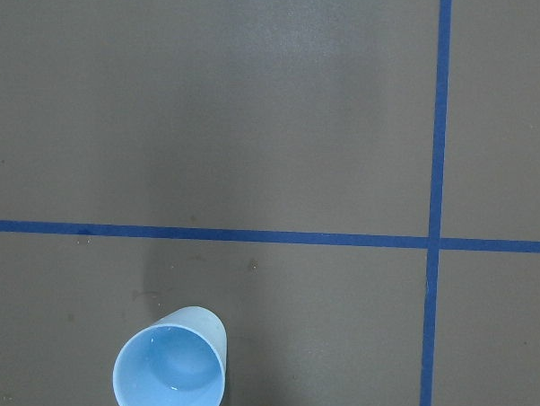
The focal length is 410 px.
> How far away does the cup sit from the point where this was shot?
Approx. 0.350 meters.
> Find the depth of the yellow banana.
Not in frame.
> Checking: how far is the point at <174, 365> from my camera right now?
Approx. 0.352 meters.
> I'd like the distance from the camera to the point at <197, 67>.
Approx. 0.355 meters.
